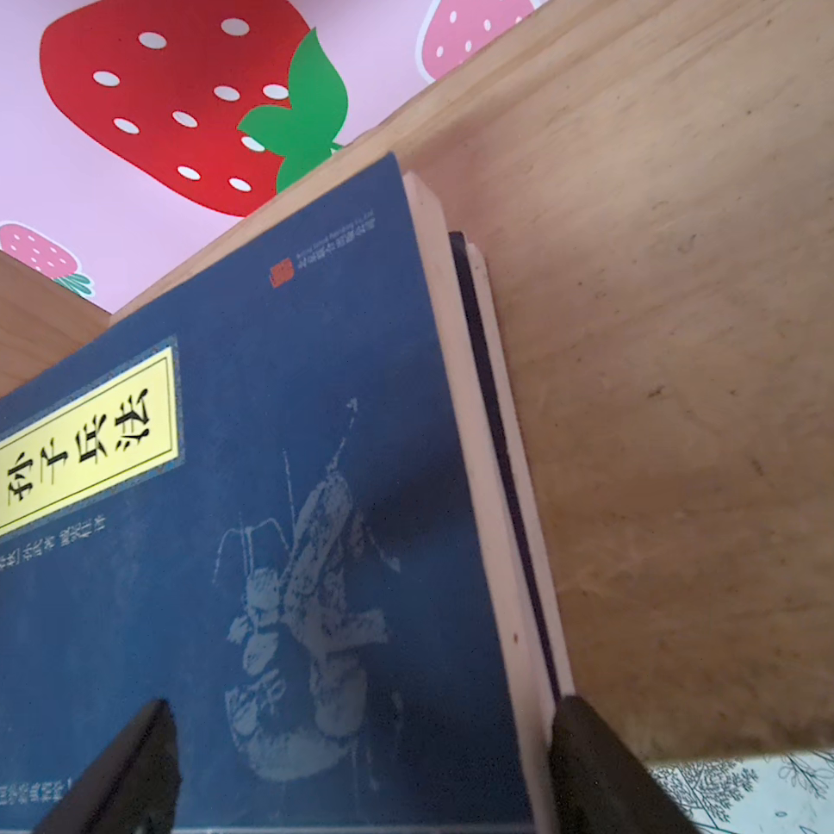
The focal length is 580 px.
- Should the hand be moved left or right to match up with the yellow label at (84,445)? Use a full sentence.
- In the photo, the yellow label at (84,445) is found to the left of the gripper.
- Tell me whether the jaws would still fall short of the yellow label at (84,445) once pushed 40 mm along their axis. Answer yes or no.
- yes
